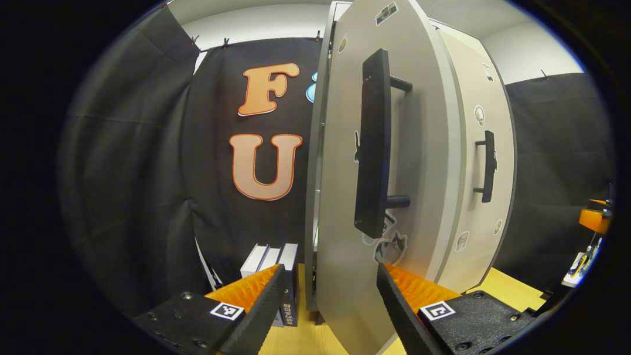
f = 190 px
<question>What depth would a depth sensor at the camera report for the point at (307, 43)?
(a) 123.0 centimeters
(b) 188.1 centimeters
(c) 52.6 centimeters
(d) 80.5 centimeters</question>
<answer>d</answer>
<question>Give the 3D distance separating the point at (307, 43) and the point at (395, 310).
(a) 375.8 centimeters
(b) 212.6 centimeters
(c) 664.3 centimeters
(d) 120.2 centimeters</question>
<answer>d</answer>
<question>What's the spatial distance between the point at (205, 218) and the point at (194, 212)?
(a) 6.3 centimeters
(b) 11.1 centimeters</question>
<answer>a</answer>
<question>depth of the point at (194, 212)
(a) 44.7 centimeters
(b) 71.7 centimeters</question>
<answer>b</answer>
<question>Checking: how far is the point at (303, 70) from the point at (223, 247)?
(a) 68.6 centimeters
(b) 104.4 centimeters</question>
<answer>b</answer>
